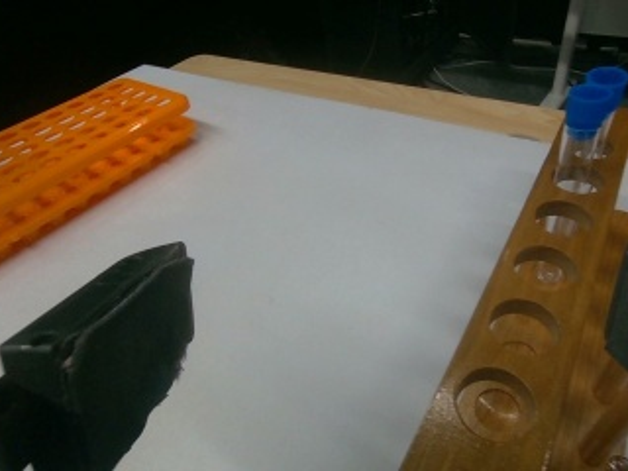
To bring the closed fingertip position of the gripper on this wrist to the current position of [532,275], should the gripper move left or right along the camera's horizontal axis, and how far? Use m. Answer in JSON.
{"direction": "right", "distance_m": 0.066}

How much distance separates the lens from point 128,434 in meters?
0.07

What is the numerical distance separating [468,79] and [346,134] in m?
1.61

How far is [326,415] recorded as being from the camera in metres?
0.22

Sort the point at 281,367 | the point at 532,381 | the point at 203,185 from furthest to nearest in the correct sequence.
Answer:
1. the point at 203,185
2. the point at 281,367
3. the point at 532,381

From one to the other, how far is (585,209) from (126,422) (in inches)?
7.14

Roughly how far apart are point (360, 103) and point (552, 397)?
432mm

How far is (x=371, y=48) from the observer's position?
5.025ft

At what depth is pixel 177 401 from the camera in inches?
9.46

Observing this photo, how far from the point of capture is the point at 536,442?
0.366ft

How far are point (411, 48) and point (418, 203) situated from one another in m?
1.58

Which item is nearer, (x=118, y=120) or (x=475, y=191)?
(x=475, y=191)

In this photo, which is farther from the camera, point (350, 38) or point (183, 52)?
point (350, 38)

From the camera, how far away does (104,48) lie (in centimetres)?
107.9

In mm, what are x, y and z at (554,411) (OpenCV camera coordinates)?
(70, 51, 117)

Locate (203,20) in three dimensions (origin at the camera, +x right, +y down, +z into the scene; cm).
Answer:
(-35.6, -70.0, 141.9)

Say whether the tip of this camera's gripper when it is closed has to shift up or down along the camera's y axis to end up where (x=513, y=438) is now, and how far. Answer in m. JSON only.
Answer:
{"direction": "down", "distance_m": 0.051}

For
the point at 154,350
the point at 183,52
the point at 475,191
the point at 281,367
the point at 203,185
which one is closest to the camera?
the point at 154,350

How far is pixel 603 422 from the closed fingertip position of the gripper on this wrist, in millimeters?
113

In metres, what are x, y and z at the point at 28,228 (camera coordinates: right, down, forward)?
(-0.226, -0.006, 0.361)

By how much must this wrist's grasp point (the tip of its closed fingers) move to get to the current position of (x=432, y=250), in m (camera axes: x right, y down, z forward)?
(0.061, 0.004, 0.172)

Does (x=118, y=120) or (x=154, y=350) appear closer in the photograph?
(x=154, y=350)

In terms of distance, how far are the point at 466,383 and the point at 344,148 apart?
29.7 cm

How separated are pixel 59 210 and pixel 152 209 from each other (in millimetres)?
72

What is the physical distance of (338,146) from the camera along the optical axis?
40.1 cm

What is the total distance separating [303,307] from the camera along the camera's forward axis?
27.0 centimetres

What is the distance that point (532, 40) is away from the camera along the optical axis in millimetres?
1865
